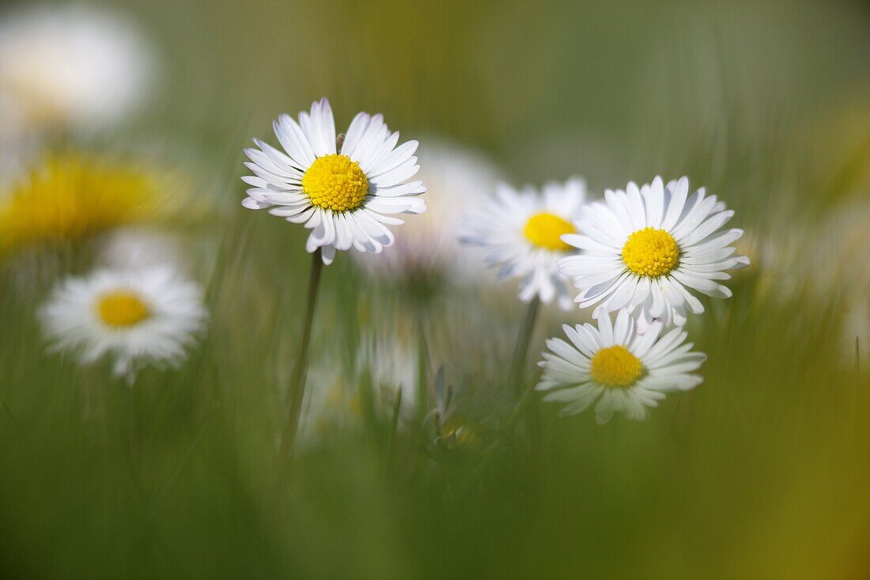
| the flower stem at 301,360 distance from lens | 5.6 in |
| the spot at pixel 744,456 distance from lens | 5.2 in |
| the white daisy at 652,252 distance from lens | 5.8 in |
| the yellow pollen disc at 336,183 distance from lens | 5.7 in |
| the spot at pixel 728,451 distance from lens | 5.2 in |
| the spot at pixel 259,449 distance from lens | 5.6 in |
